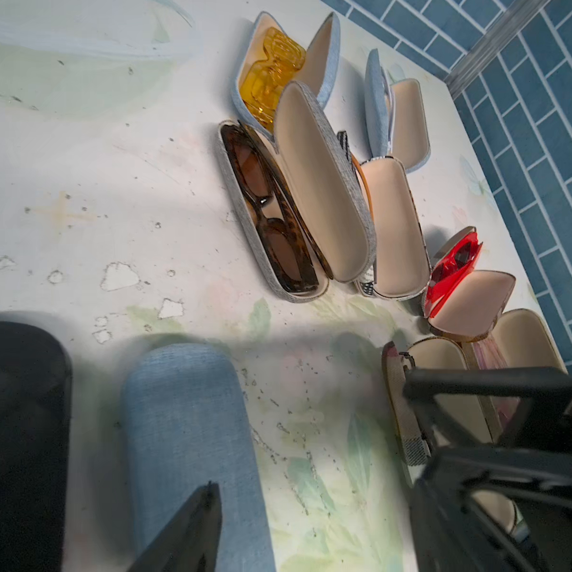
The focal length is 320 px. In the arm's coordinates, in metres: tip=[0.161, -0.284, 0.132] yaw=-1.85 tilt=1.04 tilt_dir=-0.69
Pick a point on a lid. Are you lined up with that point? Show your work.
Lid: pixel (327, 199)
Where the gripper would land if it went straight down: (217, 477)
Offset right in the picture ≈ 0.058 m
Offset up in the picture ≈ 0.184 m
Picture right, in the arm's axes = (cos(yaw), sin(yaw)) = (cos(-1.85), sin(-1.85)) = (-0.276, -0.961)
Picture up, in the arm's axes = (-sin(yaw), cos(yaw)) = (0.961, -0.276)
Move = offset right * picture right + offset up * picture up = 0.058 * (-0.276, -0.961) + 0.184 * (0.961, -0.276) = (0.161, -0.107) m
Target = tip + move = (0.161, -0.284) + (0.161, -0.107) = (0.322, -0.391) m
Length of the move = sqrt(0.161^2 + (-0.107)^2) = 0.193 m
Lined up (within 0.02 m)? 0.193 >= 0.02, so no
